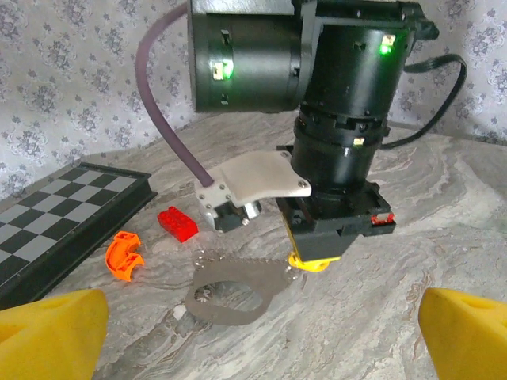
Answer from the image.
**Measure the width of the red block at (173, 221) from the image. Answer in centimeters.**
3.4 cm

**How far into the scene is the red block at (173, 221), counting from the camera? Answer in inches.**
18.1 in

